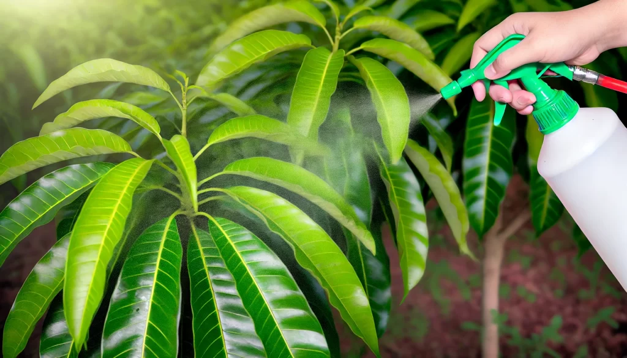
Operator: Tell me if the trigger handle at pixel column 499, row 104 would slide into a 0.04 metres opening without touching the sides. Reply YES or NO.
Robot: YES
